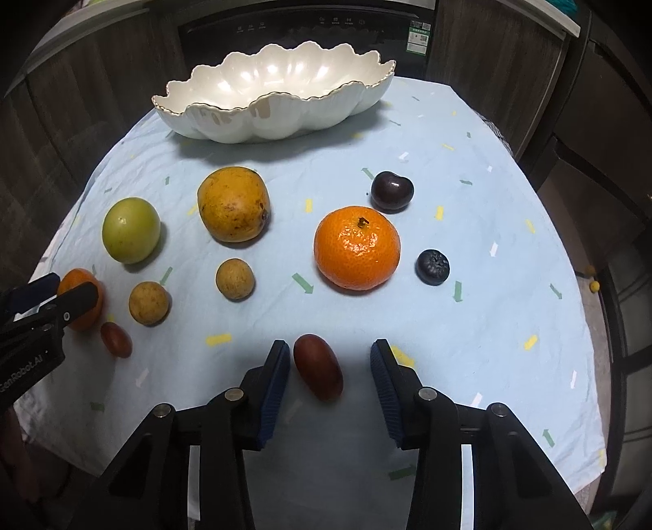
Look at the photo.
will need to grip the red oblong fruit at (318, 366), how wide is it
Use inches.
0.7 inches
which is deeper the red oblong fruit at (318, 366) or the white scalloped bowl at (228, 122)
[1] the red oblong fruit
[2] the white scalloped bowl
[2]
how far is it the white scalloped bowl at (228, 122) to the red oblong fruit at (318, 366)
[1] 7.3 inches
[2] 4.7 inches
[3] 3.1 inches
[1]
